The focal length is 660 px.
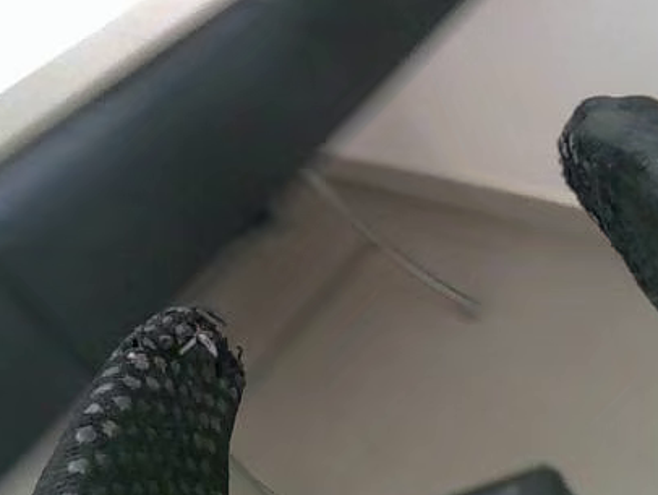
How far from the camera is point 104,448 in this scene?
77 mm

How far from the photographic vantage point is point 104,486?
74mm

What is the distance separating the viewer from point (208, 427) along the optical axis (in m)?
0.090

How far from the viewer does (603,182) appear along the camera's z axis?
7.9 cm

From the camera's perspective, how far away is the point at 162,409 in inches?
3.25

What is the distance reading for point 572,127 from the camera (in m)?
0.090

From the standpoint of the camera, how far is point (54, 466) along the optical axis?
77 millimetres

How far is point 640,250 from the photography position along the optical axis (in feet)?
0.244
